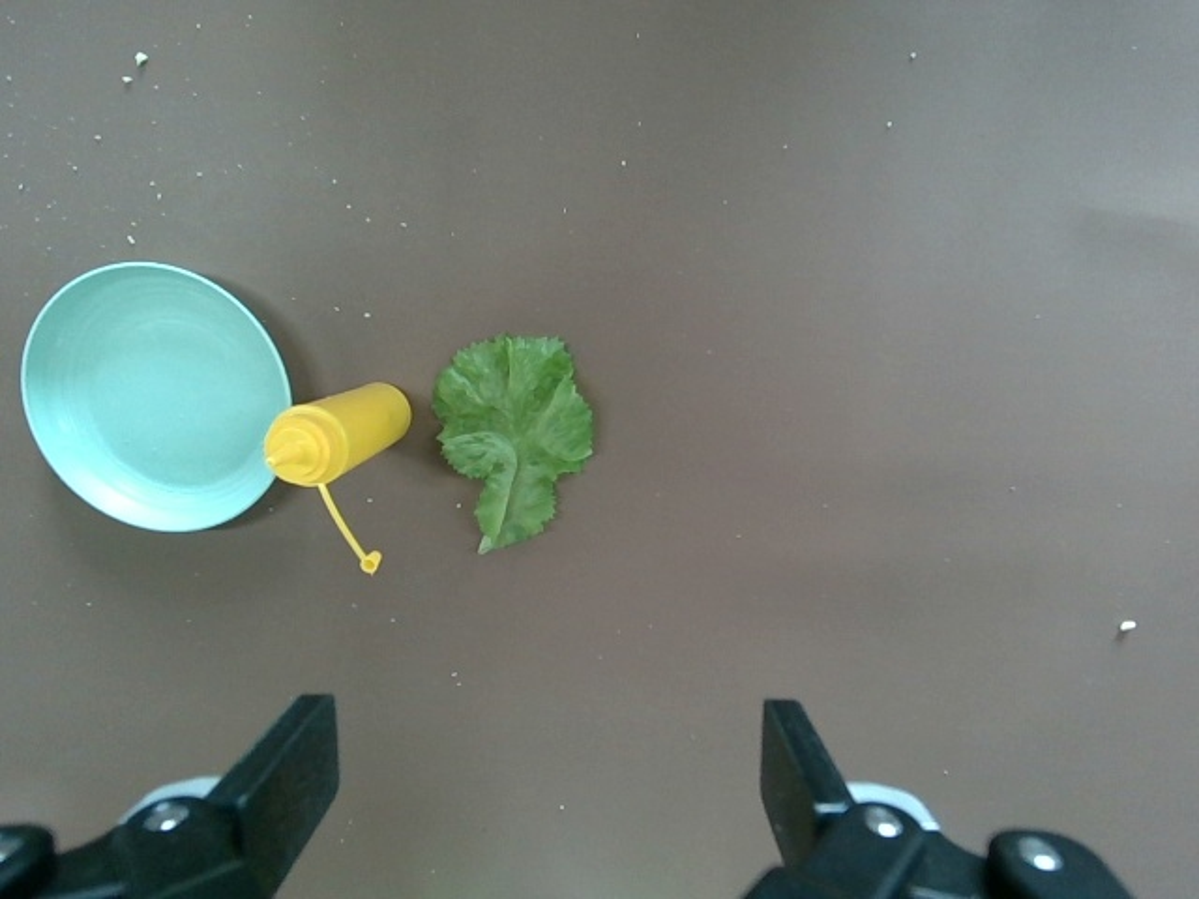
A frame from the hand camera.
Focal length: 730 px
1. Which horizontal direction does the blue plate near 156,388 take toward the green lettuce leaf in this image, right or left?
right
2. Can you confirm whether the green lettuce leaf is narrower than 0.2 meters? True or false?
True.
